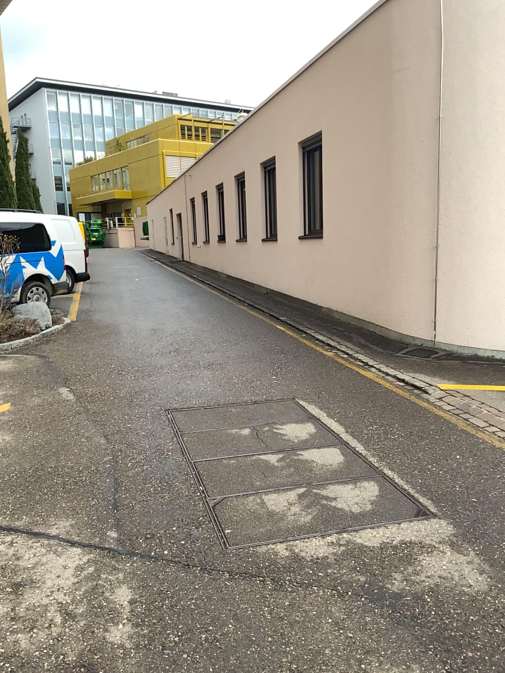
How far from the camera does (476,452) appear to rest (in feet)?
13.1

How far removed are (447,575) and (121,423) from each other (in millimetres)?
2797

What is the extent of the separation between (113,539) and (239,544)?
641 mm

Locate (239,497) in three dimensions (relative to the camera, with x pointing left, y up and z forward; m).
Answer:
(0.07, -0.98, 3.29)

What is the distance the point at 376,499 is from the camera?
326 cm

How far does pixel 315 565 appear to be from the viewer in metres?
2.61

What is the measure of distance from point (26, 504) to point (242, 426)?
177 cm

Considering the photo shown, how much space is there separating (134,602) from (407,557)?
1281 mm

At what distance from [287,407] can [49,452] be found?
78.1 inches

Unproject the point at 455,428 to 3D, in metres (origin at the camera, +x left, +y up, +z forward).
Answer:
(-1.62, -0.79, 4.46)

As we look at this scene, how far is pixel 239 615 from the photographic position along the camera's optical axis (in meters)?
2.27

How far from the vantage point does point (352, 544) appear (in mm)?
2789

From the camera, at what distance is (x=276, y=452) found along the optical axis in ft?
12.9

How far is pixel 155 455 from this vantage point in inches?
155

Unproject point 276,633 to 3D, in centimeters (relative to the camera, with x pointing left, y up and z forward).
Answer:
(-10, -118, 218)

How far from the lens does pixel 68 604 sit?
2338 millimetres

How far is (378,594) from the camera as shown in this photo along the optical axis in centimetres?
241
